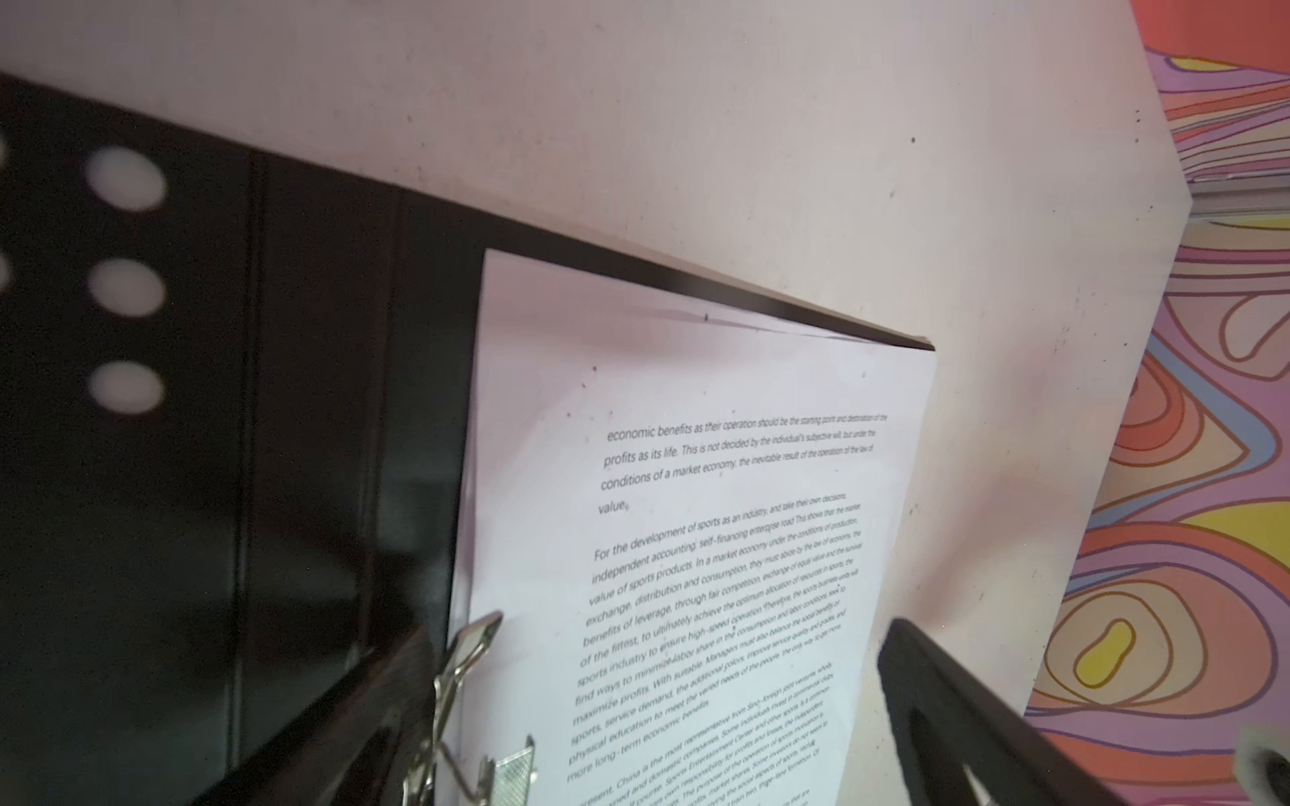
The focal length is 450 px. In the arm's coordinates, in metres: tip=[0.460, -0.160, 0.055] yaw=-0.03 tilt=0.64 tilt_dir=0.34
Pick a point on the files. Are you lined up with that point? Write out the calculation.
Files: pixel (698, 391)
Where the gripper would land if lowered straight down: (564, 564)
Error right in the picture ≈ 0.046 m
Error up in the picture ≈ 0.040 m
Picture right, in the arm's axes = (cos(yaw), sin(yaw)) = (cos(-0.03), sin(-0.03)) = (1.000, -0.030)
Picture up, in the arm's axes = (-sin(yaw), cos(yaw)) = (0.030, 1.000)
Move = error right × picture right + error up × picture up = 0.046 × (1.000, -0.030) + 0.040 × (0.030, 1.000) = (0.047, 0.039) m
Goal = tip + move = (0.460, -0.160) + (0.047, 0.039) = (0.507, -0.121) m
Distance to move = √(0.047² + 0.039²) = 0.061 m
Lined up (within 0.02 m)? 0.061 ≥ 0.02, so no
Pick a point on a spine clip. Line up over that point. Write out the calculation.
Spine clip: pixel (467, 670)
Where the gripper would land if lowered straight down: (564, 564)
Error right in the picture ≈ -0.027 m
Error up in the picture ≈ -0.018 m
Picture right, in the arm's axes = (cos(yaw), sin(yaw)) = (cos(-0.03), sin(-0.03)) = (1.000, -0.030)
Picture up, in the arm's axes = (-sin(yaw), cos(yaw)) = (0.030, 1.000)
Move = error right × picture right + error up × picture up = -0.027 × (1.000, -0.030) + (-0.018) × (0.030, 1.000) = (-0.028, -0.017) m
Goal = tip + move = (0.460, -0.160) + (-0.028, -0.017) = (0.432, -0.177) m
Distance to move = √((-0.028)² + (-0.017)²) = 0.033 m
Lined up already (within 0.02 m)? 0.033 ≥ 0.02, so no
